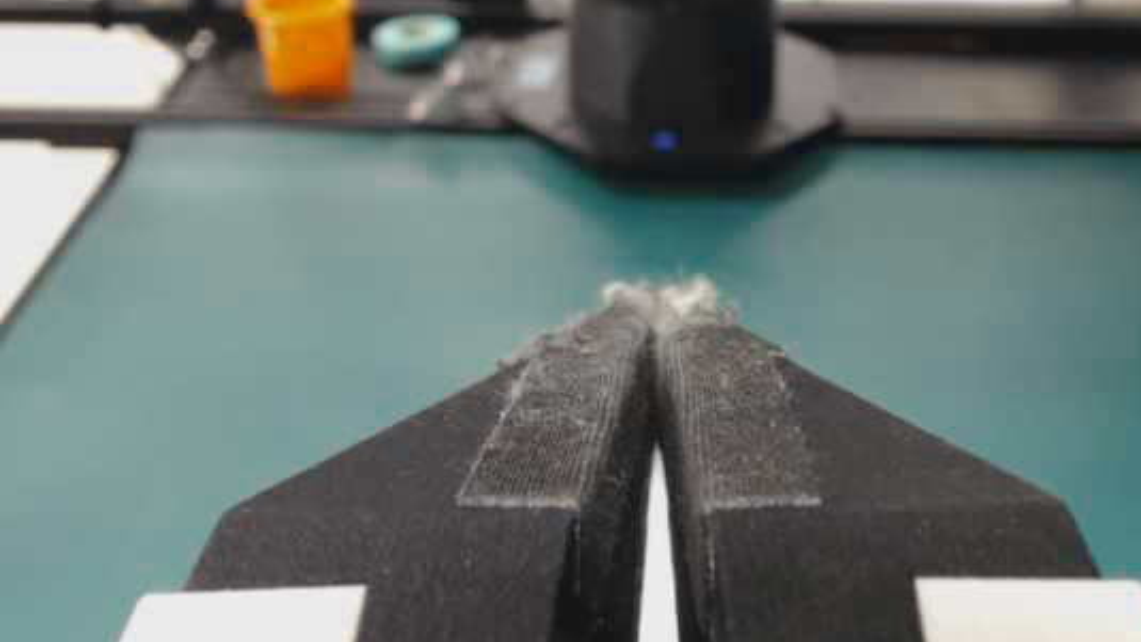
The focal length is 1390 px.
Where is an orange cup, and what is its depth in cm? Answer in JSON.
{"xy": [301, 15], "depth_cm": 82.5}
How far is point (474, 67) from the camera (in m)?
0.88
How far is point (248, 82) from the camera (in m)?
0.86
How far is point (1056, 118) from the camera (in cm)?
85.8
